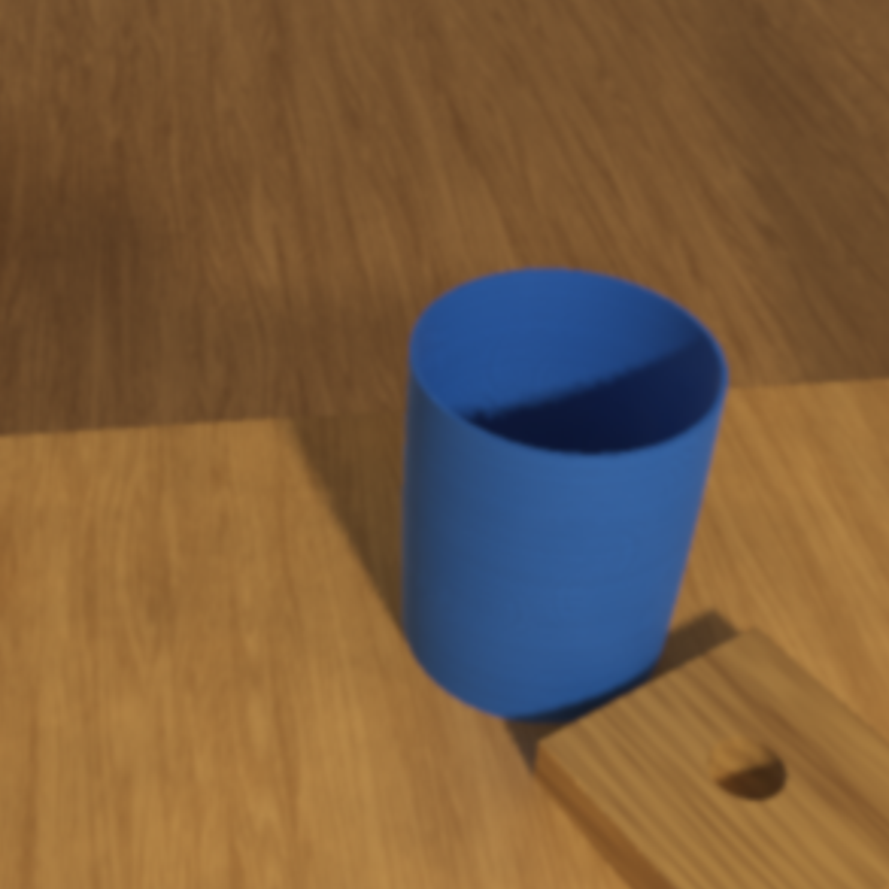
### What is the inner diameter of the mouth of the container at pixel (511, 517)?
Around 11.5 centimetres.

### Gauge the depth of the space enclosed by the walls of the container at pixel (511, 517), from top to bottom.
Around 14.1 centimetres.

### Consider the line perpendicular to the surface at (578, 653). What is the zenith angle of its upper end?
Around 88°.

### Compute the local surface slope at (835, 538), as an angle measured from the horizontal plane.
Around 0°.

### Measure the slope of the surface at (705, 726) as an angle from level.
Around 1°.

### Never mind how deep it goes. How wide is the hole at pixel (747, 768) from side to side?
Around 2.9 centimetres.

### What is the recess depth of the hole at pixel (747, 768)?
Around 2.0 centimetres.

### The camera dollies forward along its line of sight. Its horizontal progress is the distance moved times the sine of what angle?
Around 50°.

